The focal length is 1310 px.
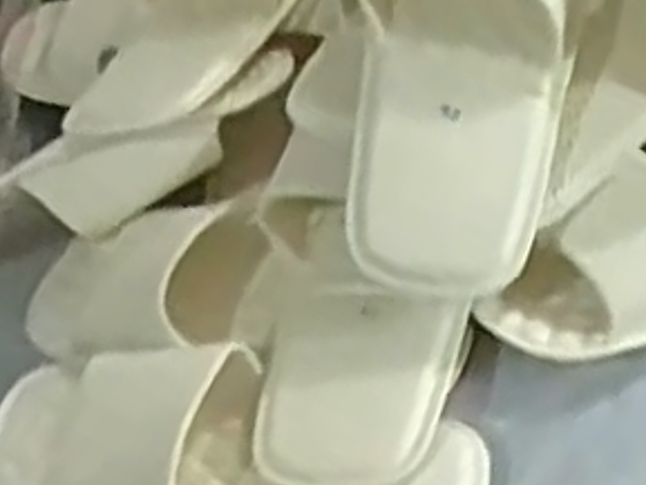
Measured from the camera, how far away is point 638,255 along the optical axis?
24.34 inches

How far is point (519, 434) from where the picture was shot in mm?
606

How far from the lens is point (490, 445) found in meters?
0.600

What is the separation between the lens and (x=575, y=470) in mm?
592

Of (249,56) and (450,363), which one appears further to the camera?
(249,56)

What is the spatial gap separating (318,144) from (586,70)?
145mm

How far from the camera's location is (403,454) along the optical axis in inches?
22.72

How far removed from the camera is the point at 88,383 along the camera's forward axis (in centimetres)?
63.8

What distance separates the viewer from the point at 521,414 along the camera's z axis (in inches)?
24.18

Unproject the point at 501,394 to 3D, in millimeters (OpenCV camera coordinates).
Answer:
(85, 72, 622)

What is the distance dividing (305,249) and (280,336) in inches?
2.10

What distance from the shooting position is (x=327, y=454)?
1.933 ft

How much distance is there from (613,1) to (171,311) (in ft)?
0.953

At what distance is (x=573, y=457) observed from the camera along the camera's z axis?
0.598m

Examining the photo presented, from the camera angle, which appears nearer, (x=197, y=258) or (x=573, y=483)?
(x=573, y=483)

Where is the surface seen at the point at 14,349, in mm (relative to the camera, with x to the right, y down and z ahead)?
(-160, 55, 704)

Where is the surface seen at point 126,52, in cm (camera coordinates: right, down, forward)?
(-11.2, -10.9, 75.1)

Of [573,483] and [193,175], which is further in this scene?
[193,175]

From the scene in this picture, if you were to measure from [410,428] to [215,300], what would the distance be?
0.132 m

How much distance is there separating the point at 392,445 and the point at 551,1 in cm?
22.5

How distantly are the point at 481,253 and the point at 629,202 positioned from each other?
3.22 inches
